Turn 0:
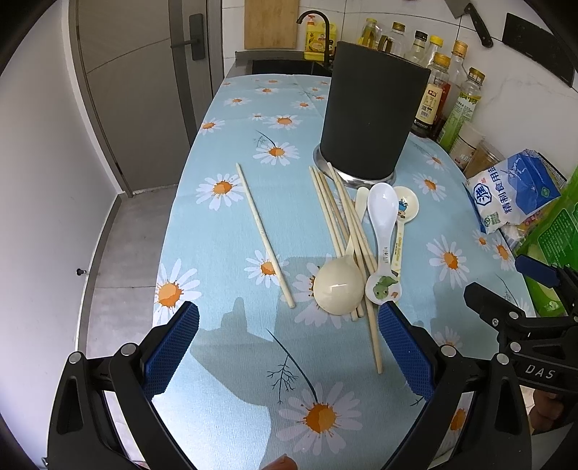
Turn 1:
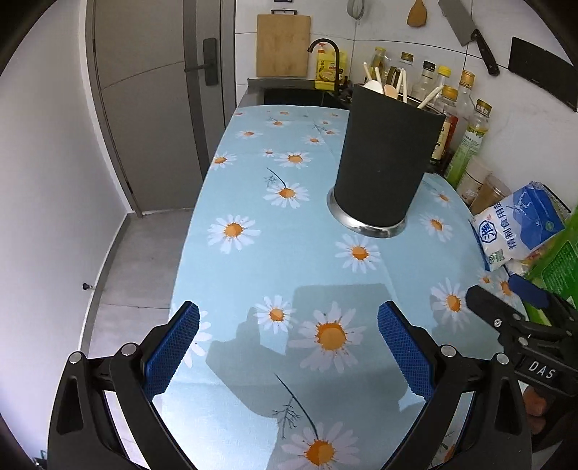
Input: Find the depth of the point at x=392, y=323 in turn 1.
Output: Around 93mm.
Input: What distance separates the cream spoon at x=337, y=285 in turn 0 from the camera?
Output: That's 167mm.
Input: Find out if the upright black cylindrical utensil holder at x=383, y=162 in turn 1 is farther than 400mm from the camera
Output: no
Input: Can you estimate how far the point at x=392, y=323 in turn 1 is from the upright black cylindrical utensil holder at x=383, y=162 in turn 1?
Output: About 166mm, straight-line.
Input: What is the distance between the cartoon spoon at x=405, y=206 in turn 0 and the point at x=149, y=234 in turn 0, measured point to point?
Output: roughly 1450mm
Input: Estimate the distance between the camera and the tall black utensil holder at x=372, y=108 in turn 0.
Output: About 179mm.
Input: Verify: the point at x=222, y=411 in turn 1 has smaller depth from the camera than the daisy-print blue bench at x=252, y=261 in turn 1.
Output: yes
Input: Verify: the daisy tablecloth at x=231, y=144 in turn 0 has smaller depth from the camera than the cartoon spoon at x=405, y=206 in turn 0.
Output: no
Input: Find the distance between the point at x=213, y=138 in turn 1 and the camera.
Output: It's roughly 1159mm from the lens.
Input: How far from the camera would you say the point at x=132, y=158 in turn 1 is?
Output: 1127mm or so.
